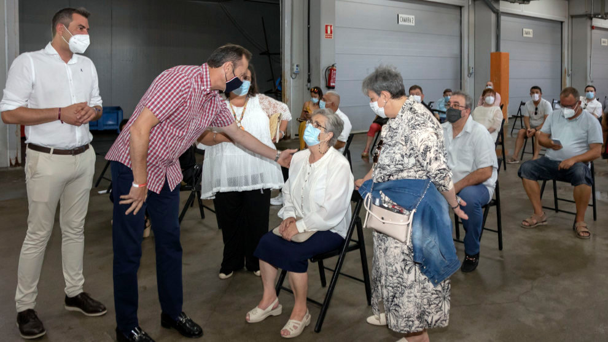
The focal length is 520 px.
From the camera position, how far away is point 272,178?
3.51 m

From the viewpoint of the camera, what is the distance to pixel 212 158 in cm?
353

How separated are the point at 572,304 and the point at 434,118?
5.54ft

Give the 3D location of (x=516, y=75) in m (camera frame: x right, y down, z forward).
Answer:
(6.66, -2.98, 16.38)

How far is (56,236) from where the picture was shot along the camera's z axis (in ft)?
14.7

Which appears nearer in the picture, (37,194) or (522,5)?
(37,194)

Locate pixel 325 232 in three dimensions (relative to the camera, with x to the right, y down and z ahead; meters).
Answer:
(0.12, 0.35, 2.96)

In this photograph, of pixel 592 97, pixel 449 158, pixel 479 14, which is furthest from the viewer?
pixel 479 14

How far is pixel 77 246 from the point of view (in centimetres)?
298

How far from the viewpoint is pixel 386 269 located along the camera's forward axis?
2471mm

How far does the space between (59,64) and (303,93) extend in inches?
341

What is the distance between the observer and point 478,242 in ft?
12.4

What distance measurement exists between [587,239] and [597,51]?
1726 cm

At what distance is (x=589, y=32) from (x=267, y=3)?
11119 millimetres

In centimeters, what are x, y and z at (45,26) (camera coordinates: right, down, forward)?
(-593, -331, 1201)

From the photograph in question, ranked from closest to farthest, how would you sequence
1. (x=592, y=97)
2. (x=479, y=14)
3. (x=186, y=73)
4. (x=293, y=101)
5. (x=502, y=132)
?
(x=186, y=73) → (x=502, y=132) → (x=592, y=97) → (x=293, y=101) → (x=479, y=14)

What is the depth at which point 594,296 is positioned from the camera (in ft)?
10.7

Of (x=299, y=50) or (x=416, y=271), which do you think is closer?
(x=416, y=271)

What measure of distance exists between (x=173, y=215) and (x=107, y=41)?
38.1 ft

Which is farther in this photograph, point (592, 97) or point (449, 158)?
point (592, 97)

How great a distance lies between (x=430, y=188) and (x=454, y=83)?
13233mm

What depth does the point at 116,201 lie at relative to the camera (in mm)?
2467

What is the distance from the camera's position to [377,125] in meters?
8.92
